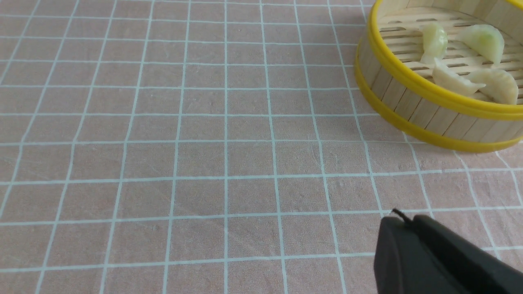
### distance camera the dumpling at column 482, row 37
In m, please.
0.426 m

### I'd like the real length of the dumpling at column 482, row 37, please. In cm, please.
4.9 cm

